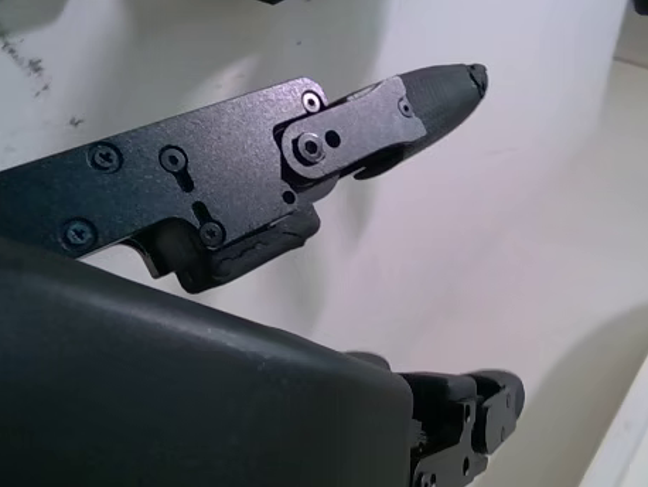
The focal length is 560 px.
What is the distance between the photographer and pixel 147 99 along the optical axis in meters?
0.282

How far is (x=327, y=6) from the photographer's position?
1.119 ft

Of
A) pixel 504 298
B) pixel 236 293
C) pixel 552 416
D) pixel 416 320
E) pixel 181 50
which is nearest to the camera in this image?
pixel 181 50

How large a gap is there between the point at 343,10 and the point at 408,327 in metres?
0.426

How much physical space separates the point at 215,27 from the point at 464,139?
0.341 m

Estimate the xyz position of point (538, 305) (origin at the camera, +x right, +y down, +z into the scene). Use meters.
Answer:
(0.399, 0.115, 1.007)

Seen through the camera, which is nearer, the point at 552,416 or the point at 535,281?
the point at 552,416

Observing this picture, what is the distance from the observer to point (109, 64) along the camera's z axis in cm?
26.0

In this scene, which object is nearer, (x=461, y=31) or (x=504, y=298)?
(x=461, y=31)

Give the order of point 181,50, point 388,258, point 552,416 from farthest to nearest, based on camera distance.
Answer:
point 552,416 > point 388,258 > point 181,50

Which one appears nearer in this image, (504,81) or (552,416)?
(504,81)

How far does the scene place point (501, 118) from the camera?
61.0 centimetres

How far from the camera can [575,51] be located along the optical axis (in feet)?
2.260

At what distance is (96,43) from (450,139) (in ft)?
1.212

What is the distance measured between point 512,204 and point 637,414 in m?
0.314

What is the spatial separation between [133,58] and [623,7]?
0.750 m

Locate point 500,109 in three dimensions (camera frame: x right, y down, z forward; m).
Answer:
(0.195, -0.148, 0.600)

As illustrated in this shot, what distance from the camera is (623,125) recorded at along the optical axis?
4.224 feet

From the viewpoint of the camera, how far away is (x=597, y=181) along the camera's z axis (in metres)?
1.179

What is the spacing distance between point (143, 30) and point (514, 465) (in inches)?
32.06

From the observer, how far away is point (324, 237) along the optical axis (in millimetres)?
456

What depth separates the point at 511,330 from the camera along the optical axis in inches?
38.65

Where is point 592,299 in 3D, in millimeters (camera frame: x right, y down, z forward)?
(499, 104, 998)
